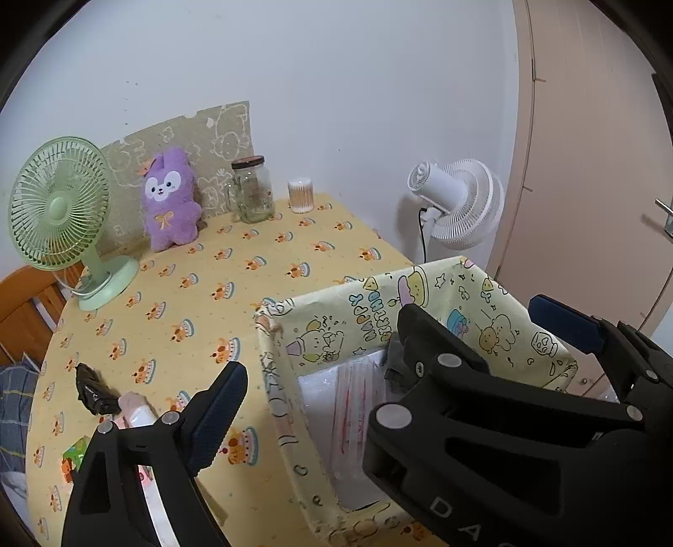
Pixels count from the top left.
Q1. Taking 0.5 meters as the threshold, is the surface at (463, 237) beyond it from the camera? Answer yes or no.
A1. Yes.

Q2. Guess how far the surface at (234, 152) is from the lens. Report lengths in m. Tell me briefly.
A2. Roughly 0.519 meters from the viewpoint.

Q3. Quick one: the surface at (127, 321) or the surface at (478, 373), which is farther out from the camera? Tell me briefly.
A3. Looks like the surface at (127, 321).

